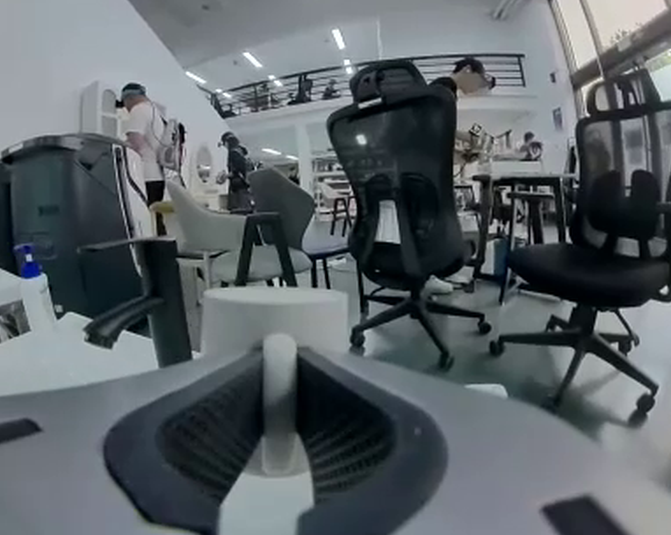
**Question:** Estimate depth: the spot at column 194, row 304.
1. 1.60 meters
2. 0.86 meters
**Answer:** 1. 1.60 meters

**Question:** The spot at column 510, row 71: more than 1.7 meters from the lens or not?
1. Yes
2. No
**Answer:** 1. Yes

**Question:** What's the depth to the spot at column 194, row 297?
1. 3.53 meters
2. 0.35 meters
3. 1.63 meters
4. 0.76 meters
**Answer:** 3. 1.63 meters

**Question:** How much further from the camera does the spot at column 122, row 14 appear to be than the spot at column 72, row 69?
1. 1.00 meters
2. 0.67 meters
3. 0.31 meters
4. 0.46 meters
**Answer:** 3. 0.31 meters

